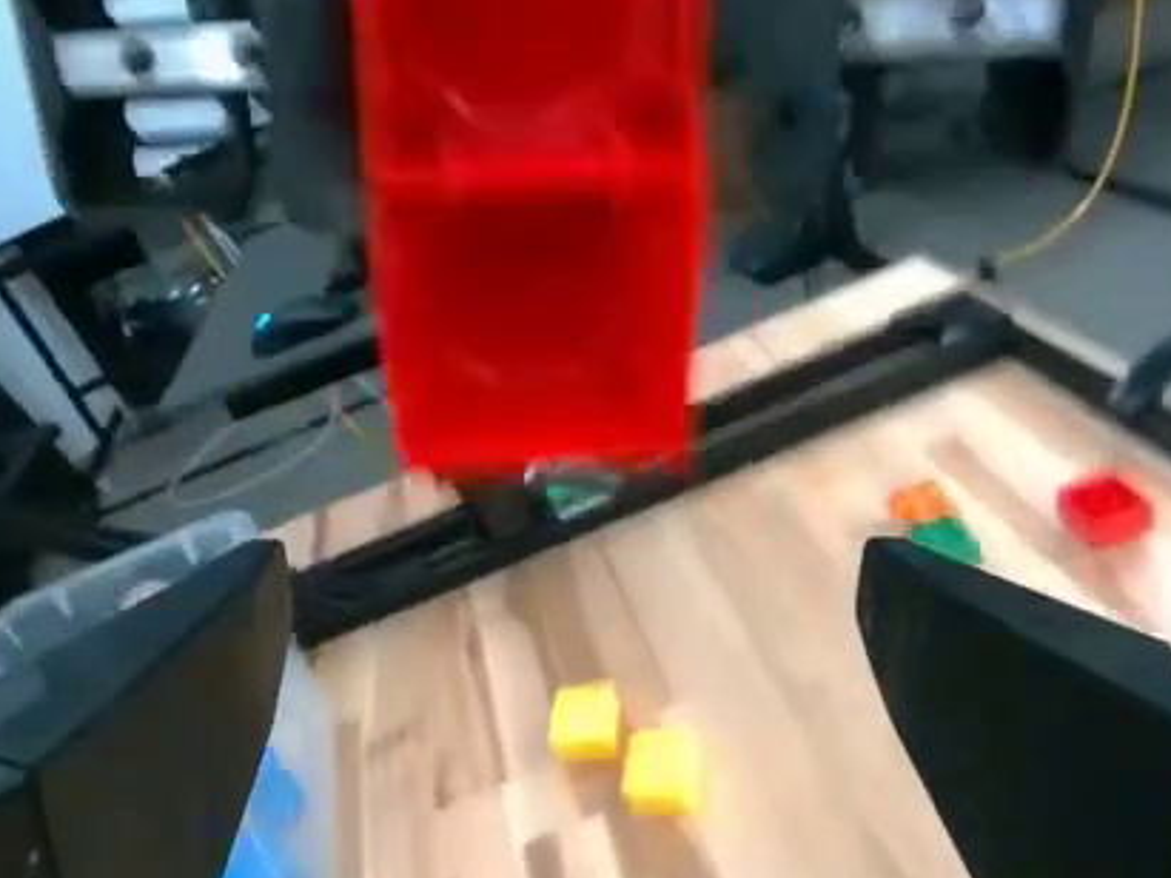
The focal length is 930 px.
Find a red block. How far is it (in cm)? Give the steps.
Pixel: (531, 189)
Endpoints: (366, 190), (708, 190)
Size in the image = 708 - 366 = 342 px
Actual size ≈ 3.4 cm
Distance = focal length · actual size / size in the image = 930 · 3.4 / 342 = 9.2 cm
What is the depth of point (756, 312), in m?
2.685
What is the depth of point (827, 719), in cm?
46.4
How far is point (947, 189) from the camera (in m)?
2.939
